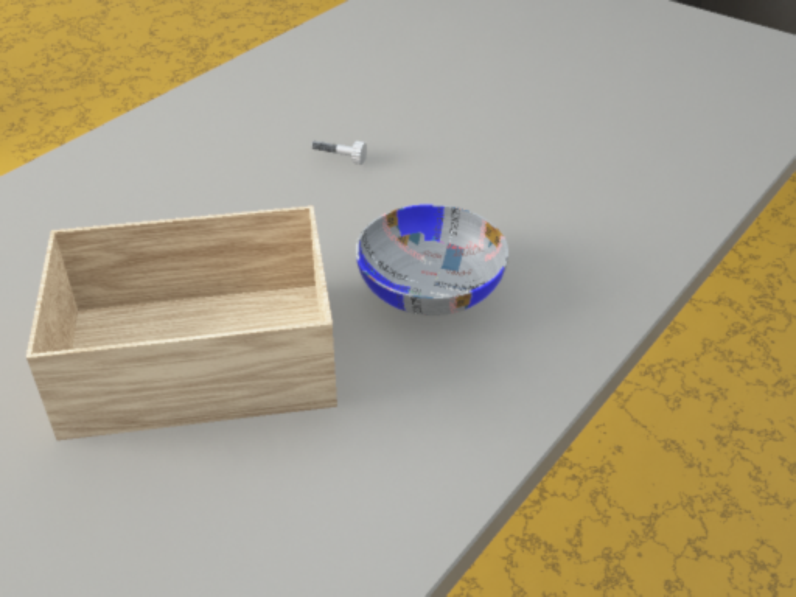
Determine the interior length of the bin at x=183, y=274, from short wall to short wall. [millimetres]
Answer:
207
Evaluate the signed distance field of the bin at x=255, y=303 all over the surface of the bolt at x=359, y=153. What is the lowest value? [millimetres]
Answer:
195
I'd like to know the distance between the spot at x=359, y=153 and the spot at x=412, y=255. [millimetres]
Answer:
172
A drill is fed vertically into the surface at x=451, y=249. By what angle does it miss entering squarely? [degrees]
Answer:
38
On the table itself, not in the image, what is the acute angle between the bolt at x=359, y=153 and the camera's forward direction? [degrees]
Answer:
72
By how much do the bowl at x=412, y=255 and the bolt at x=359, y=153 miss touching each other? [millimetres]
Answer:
148
